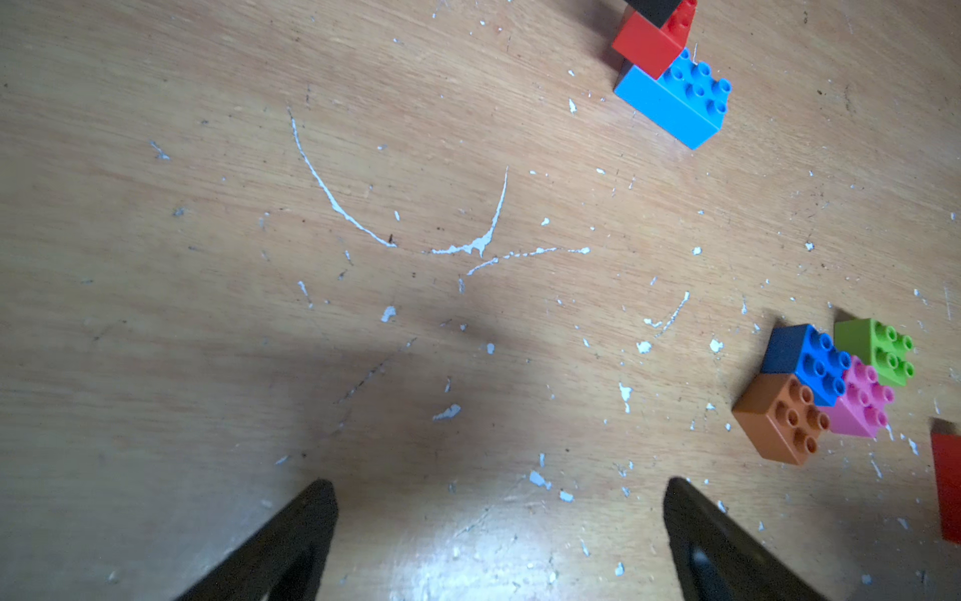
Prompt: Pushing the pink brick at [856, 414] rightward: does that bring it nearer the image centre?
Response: no

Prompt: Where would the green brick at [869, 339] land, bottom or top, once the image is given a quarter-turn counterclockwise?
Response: top

